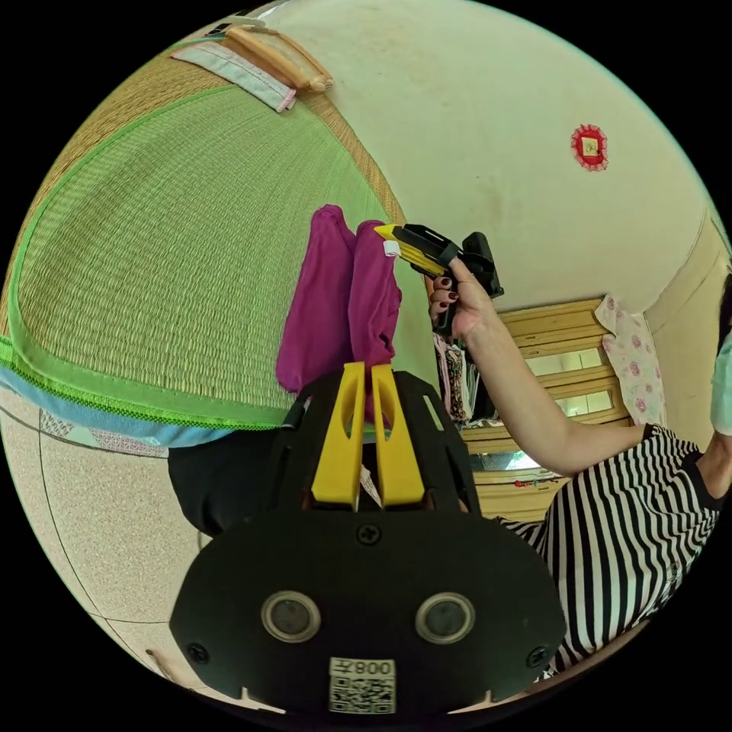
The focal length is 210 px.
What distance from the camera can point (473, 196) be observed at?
103.3cm

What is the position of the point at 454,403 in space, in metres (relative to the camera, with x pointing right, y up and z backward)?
(0.572, -0.219, -1.341)

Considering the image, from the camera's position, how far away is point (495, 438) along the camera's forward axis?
2.052 metres

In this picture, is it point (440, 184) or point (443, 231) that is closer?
point (440, 184)

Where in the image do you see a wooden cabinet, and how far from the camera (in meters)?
(557, 358), 1.871 meters

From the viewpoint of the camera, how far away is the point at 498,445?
2.017 meters

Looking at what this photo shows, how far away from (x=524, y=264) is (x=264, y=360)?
7.489ft

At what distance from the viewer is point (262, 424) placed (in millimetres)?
228

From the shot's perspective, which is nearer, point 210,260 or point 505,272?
point 210,260

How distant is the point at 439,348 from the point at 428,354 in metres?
0.277

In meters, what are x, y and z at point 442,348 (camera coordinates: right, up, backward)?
(0.526, 0.153, -1.446)

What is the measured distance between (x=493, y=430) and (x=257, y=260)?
2.534m

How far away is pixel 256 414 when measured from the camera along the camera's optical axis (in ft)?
0.739

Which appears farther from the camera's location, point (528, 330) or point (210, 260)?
point (528, 330)

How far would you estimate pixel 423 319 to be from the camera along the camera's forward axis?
3.973ft

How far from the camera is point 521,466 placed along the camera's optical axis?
1.835m

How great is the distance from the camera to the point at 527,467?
5.875 feet

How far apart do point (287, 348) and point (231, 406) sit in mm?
103
